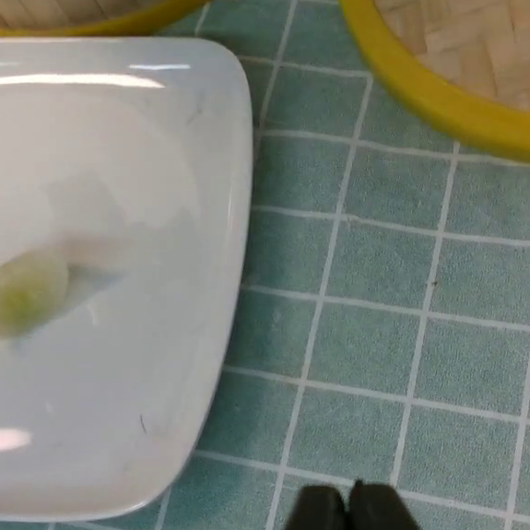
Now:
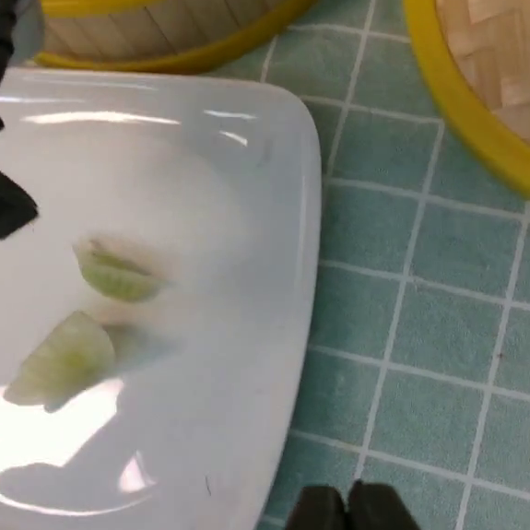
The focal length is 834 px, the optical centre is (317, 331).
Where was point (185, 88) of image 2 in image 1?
[121, 48]
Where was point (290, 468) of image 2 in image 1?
[228, 403]
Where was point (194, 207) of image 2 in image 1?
[131, 160]
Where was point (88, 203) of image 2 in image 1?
[23, 162]
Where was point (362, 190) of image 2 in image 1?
[295, 139]
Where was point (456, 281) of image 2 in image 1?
[390, 215]
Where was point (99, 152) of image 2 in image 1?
[35, 114]
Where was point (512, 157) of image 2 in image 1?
[438, 93]
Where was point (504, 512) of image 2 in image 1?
[445, 430]
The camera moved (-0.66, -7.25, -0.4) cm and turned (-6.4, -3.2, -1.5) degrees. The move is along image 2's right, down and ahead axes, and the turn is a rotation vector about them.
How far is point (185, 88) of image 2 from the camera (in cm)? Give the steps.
Same point in image 1: (121, 48)
Lens distortion: small
Without the rotation = (121, 48) rotated by (6.4, 3.2, 1.5) degrees = (171, -61)
Disparity in y = -61 - 88 = -149 px
Pixels from centre = -61 - 331 = -392 px
Depth = (focal length * move down - pixels from centre * move ahead) / disparity = (834 * (-7.25) - (-392) * (-0.4)) / (-149) = (-6046.5 - 156.8) / (-149) = -6203.3 / (-149) = 41.6 cm
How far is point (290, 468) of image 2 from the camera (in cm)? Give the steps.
Same point in image 1: (228, 403)
Lens distortion: small
Without the rotation = (228, 403) rotated by (6.4, 3.2, 1.5) degrees = (275, 308)
Disparity in y = 308 - 468 = -160 px
Pixels from centre = 308 - 331 = -23 px
Depth = (focal length * move down - pixels from centre * move ahead) / disparity = (834 * (-7.25) - (-23) * (-0.4)) / (-160) = (-6046.5 - 9.2) / (-160) = -6055.7 / (-160) = 37.8 cm
